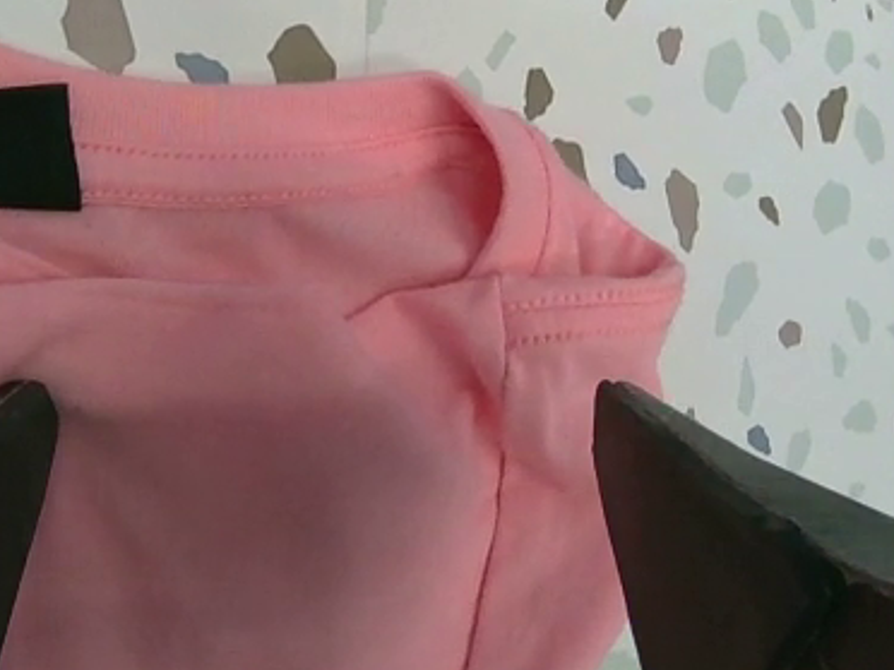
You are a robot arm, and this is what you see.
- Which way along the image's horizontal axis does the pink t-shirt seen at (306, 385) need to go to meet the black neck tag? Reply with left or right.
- Left.
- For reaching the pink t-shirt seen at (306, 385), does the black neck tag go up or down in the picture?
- Down.
